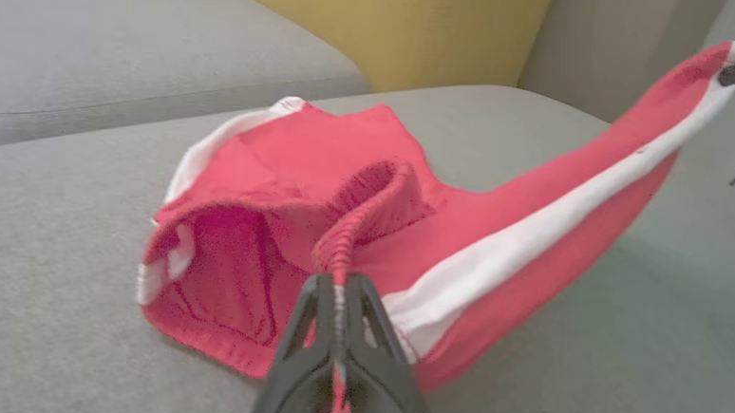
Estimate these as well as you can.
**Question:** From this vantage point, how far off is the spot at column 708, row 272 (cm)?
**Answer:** 37.2 centimeters

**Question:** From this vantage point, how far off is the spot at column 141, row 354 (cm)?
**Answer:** 19.6 centimeters

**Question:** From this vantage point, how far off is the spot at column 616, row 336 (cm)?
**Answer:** 28.2 centimeters

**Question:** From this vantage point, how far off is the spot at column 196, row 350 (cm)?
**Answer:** 20.4 centimeters

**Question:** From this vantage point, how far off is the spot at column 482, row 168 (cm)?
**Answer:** 41.8 centimeters

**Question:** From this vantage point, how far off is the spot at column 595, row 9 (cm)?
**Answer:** 84.0 centimeters

